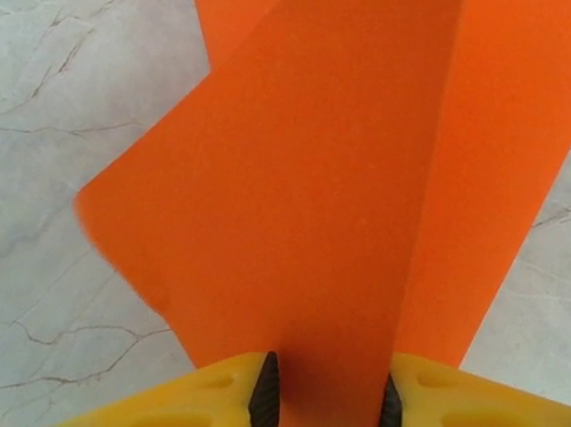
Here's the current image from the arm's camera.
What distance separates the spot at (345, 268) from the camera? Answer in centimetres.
8.8 cm.
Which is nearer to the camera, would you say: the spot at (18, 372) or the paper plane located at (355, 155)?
The paper plane located at (355, 155).
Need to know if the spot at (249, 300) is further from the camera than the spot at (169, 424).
Yes.
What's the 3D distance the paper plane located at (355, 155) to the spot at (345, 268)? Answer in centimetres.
1.9 cm.
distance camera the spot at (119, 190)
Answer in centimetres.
12.3 cm.
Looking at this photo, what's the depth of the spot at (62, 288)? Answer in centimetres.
12.4 cm.
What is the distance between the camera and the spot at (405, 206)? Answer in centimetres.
8.0 cm.
